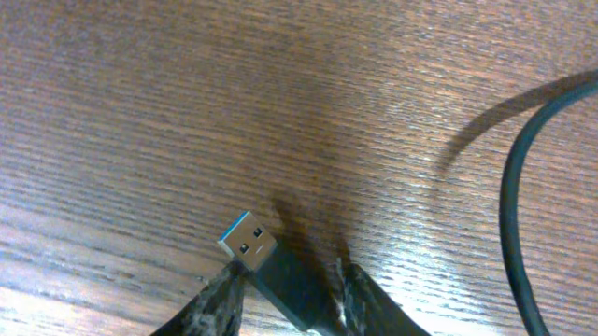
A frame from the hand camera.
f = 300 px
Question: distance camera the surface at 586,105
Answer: The z-distance from the camera to the surface at 586,105 is 95 millimetres.

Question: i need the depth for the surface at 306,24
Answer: The estimated depth of the surface at 306,24 from the camera is 94 millimetres.

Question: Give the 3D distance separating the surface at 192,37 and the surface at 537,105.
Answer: The direct distance between the surface at 192,37 and the surface at 537,105 works out to 111 millimetres.

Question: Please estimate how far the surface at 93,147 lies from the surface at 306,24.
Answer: Going straight from the surface at 93,147 to the surface at 306,24 covers 78 millimetres.

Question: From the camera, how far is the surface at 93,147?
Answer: Seen from the camera, the surface at 93,147 lies at a depth of 97 millimetres.

